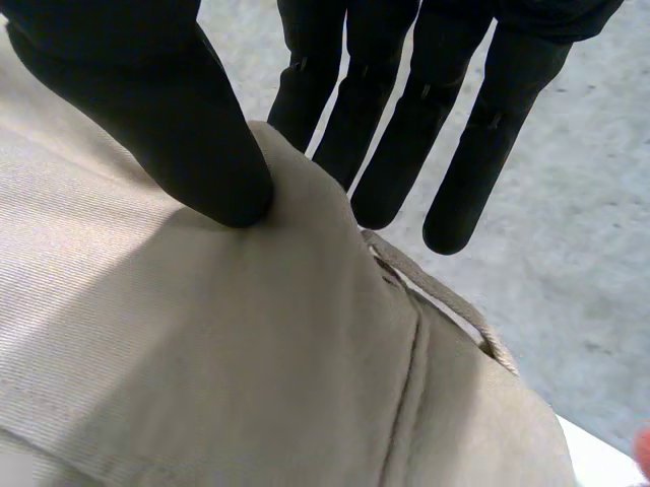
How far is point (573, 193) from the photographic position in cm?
51.3

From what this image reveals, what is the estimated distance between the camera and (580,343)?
52.6cm

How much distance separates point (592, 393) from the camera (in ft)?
1.72

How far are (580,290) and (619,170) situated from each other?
0.16 m

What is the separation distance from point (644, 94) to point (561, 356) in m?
0.34

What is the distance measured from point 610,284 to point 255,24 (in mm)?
668

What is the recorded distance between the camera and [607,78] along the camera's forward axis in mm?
487

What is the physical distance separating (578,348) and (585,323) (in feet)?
0.12

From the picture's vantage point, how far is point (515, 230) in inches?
21.51

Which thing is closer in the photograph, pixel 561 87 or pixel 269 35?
pixel 561 87

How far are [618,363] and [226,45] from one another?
0.77 metres

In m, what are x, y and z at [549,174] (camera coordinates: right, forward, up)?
(0.301, 0.523, 0.087)

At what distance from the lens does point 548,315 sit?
53.9cm

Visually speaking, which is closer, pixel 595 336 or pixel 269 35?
pixel 595 336

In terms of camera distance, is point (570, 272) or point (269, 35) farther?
point (269, 35)

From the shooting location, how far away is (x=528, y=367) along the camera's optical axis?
21.90 inches

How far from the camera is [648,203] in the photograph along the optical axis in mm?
481

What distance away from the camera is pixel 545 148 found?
0.52 metres

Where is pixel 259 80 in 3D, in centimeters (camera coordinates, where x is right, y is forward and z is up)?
(-10.7, 69.1, 27.6)

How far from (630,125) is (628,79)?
0.06 m

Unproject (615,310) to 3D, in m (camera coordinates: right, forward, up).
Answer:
(0.376, 0.506, -0.091)
